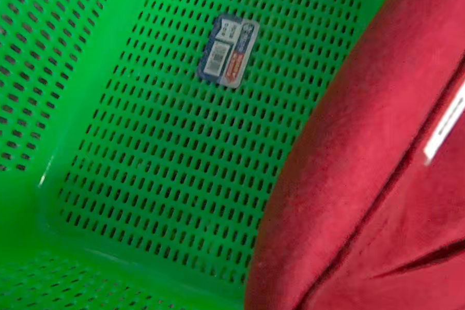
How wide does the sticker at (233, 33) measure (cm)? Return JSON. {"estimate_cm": 3.3}
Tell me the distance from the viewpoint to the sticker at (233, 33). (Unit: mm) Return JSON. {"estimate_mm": 263}
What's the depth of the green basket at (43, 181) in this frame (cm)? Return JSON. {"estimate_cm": 23.7}
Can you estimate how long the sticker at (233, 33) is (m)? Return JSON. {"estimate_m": 0.052}
